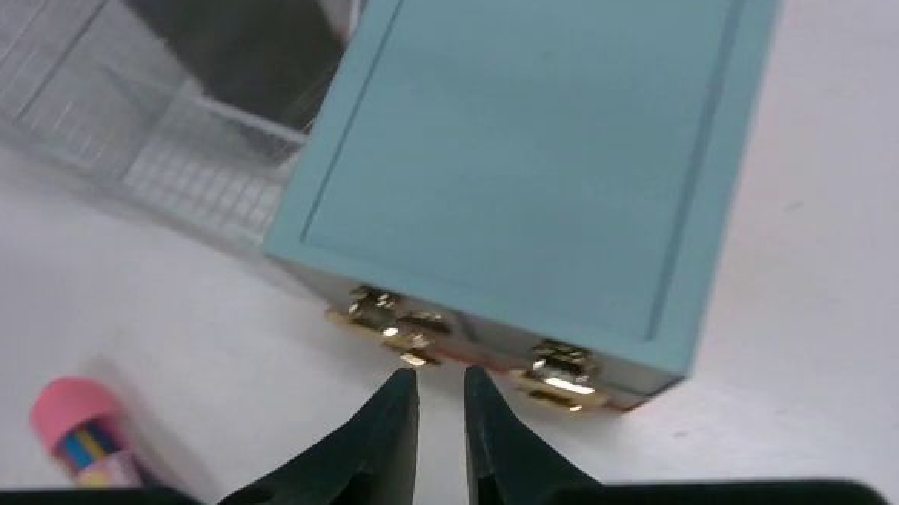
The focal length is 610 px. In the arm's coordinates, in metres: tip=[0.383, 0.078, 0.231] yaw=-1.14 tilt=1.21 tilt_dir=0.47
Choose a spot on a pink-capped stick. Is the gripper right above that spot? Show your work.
Pink-capped stick: pixel (76, 421)
Where the gripper would land: (498, 454)
Error right in the image ≈ -0.233 m
Error up in the image ≈ 0.019 m
Image right, in the arm's axes = (cos(yaw), sin(yaw)) = (cos(-1.14), sin(-1.14)) = (0.418, -0.909)
Image up, in the arm's axes = (-sin(yaw), cos(yaw)) = (0.909, 0.418)
Move = error right × image right + error up × image up = -0.233 × (0.418, -0.909) + 0.019 × (0.909, 0.418) = (-0.080, 0.220) m
New position = tip + move = (0.383, 0.078) + (-0.080, 0.220) = (0.303, 0.298) m
Distance to move = √((-0.080)² + 0.220²) = 0.234 m
Lined up (within 0.02 m)? 0.234 ≥ 0.02, so no
